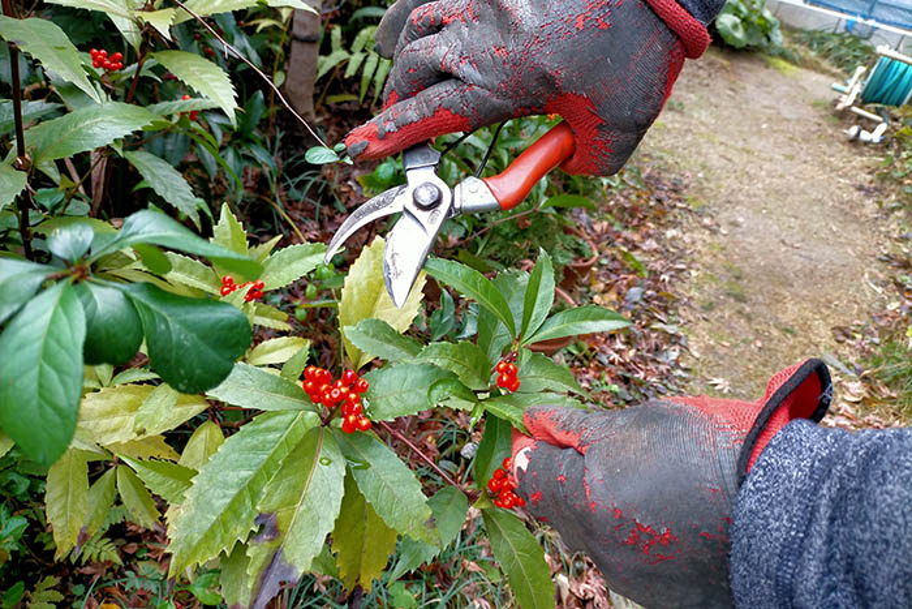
Could you tell me how far apart the glove cuff located at (786, 407) and the green leaf located at (232, 487) really are?
1: 28.4 cm
2: 65.0 cm
3: 43.0 cm
Answer:
1
Tell me the depth offset from the spot at (67, 330) to the spot at (601, 84).
1: 203.4 cm
2: 101.5 cm
3: 50.6 cm
4: 25.3 cm
Answer:
4
Estimate the distance from the camera to the green leaf located at (232, 487).
1: 23.1 cm
2: 39.2 cm
Answer:
2
